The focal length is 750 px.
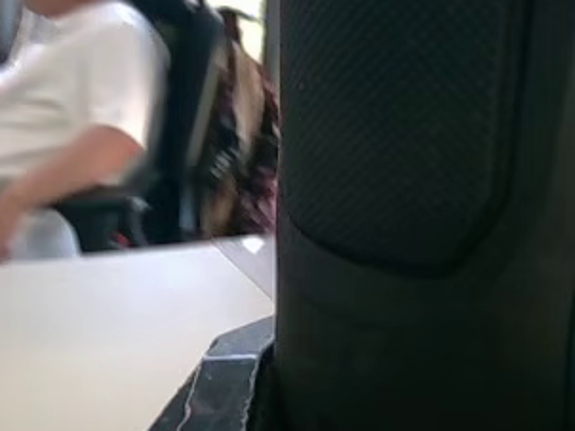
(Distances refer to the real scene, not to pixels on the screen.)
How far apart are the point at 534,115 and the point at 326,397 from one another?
33 mm

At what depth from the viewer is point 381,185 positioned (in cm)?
6.1

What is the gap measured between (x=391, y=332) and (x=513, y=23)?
0.027m

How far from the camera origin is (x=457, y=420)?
0.064m

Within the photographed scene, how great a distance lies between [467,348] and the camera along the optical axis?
6.2 centimetres

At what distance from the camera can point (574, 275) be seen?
0.193 feet

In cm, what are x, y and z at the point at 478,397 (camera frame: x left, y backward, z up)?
(-1.7, -6.3, -1.6)

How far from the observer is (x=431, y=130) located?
0.189 ft

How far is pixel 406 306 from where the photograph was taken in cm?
6.2

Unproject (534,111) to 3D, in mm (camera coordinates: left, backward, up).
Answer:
(-18, -55, 8)

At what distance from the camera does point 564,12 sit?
0.053 m

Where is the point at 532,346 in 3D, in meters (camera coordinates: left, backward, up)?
(-0.021, -0.061, -0.011)

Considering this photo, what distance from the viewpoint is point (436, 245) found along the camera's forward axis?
6.0cm

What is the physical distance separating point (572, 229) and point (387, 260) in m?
0.015

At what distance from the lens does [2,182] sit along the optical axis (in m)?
1.292

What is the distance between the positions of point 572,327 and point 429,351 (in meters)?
0.012
